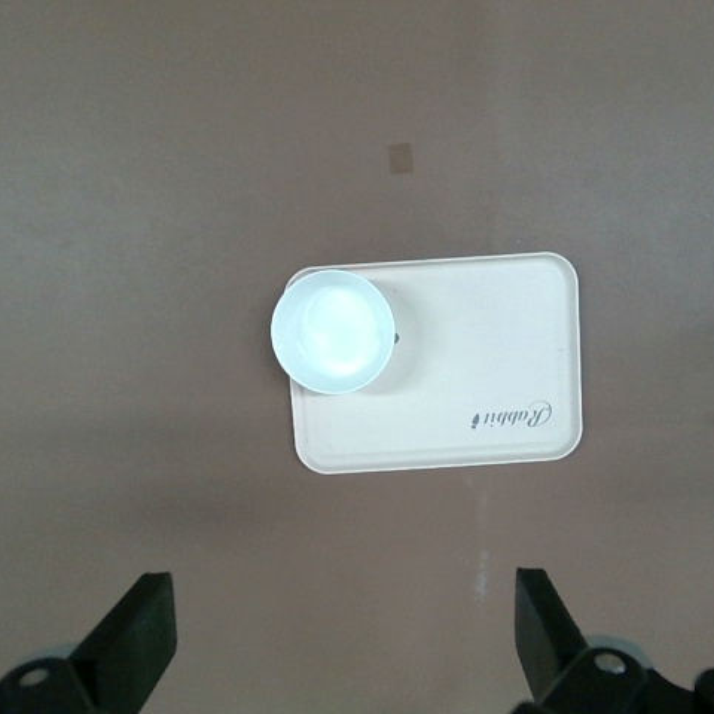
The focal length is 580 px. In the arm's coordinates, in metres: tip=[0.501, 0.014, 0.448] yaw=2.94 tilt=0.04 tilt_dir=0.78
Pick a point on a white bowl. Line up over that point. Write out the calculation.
White bowl: at (330, 326)
Spot straight below the gripper: (383, 371)
Offset right in the picture ≈ -0.052 m
Offset up in the picture ≈ 0.050 m
Picture right, in the arm's axes = (cos(yaw), sin(yaw)) = (cos(2.94), sin(2.94)) = (-0.980, 0.200)
Picture up, in the arm's axes = (-sin(yaw), cos(yaw)) = (-0.200, -0.980)
Move = offset right × picture right + offset up × picture up = -0.052 × (-0.980, 0.200) + 0.050 × (-0.200, -0.980) = (0.041, -0.059) m
Target = tip + move = (0.501, 0.014) + (0.041, -0.059) = (0.542, -0.045) m
Distance to move = √(0.041² + (-0.059)²) = 0.072 m
Lined up before moving (within 0.02 m)? 0.072 ≥ 0.02, so no
